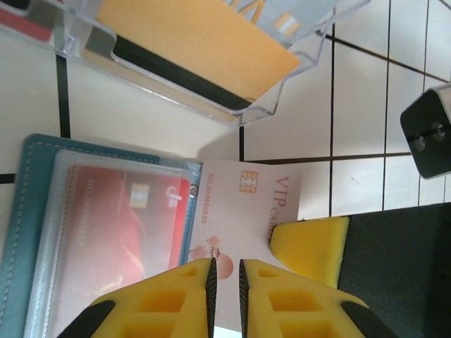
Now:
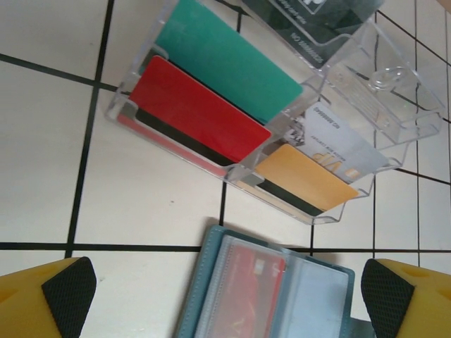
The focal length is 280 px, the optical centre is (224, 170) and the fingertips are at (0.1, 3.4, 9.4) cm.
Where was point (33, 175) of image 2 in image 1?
out of view
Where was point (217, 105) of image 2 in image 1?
out of view
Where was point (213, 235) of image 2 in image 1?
[34, 152]
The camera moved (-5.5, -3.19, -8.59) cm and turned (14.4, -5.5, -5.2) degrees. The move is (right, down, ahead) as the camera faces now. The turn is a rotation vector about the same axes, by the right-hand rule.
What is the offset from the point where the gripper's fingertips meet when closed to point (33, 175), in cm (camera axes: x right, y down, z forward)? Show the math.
Same point in image 1: out of view, so can't triangulate
Depth by eye: about 15.3 cm
Right of the camera: about -10.6 cm
Down from the camera: about 0.3 cm
Offset = (right, down, depth) - fingertips = (-10.6, 0.3, 15.3) - (0.1, 3.4, 9.4) = (-10.7, -3.1, 5.9) cm
Is that point where the fingertips would close? no
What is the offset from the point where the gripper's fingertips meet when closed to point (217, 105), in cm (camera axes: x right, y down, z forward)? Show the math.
Same point in image 1: out of view, so can't triangulate
Depth by eye: about 16.4 cm
Right of the camera = (x - centre x) * depth / focal length = (217 - 224) * 16.4 / 280 = -0.4 cm
Down from the camera = (y - centre y) * depth / focal length = (105 - 170) * 16.4 / 280 = -3.8 cm
Offset = (right, down, depth) - fingertips = (-0.4, -3.8, 16.4) - (0.1, 3.4, 9.4) = (-0.5, -7.2, 7.0) cm
Is that point where the fingertips would close? no
